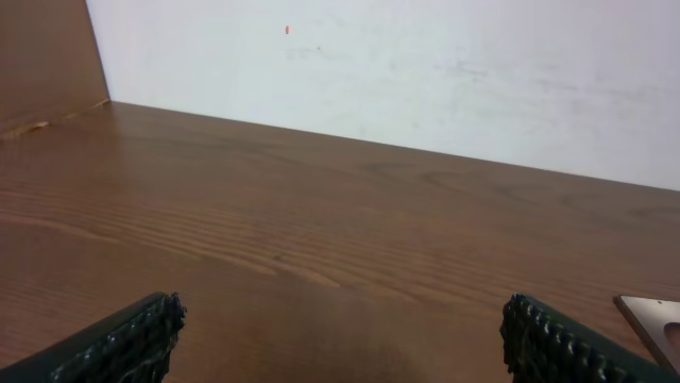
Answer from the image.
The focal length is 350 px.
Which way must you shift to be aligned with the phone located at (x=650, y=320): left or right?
Right

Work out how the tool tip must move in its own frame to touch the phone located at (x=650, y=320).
Right: 28.6cm, then down: 17.5cm, then forward: 16.2cm

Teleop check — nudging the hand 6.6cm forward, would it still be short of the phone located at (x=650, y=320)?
Yes

